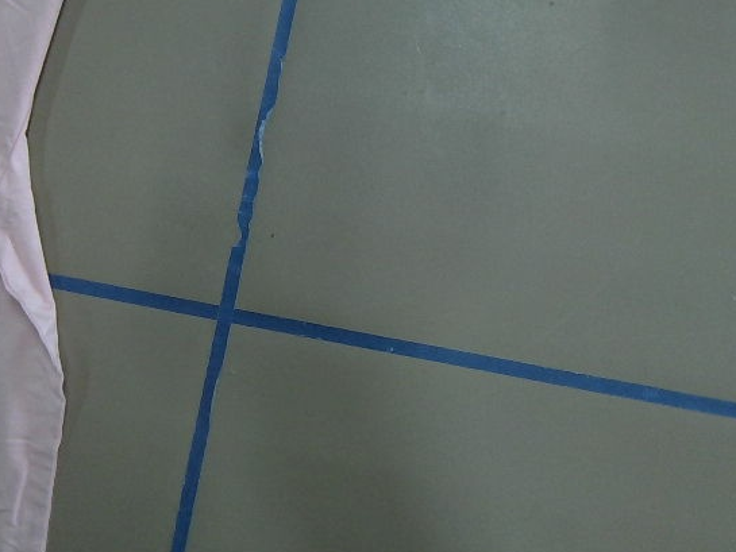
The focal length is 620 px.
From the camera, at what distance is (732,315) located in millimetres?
408

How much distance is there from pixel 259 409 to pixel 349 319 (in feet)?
0.275

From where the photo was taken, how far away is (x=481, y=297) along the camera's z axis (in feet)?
1.349

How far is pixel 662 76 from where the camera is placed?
1.350 ft

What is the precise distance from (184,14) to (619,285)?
0.343m

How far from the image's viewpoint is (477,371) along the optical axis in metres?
0.411

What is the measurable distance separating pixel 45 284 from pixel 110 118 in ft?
0.395

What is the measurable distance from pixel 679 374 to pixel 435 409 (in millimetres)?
158

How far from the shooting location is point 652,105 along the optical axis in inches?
16.19

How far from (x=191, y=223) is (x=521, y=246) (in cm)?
22.0

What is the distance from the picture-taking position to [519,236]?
16.20 inches

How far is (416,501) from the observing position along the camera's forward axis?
0.410 m

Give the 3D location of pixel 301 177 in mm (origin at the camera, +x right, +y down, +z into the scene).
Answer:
(-44, -66, 415)

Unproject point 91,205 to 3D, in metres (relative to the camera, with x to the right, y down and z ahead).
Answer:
(-0.188, -0.048, 0.418)

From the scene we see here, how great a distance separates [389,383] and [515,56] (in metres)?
0.233

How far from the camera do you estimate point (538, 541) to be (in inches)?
16.06

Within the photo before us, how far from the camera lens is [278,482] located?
0.412m

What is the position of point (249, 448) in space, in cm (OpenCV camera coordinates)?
(-7.8, 11.4, 41.3)
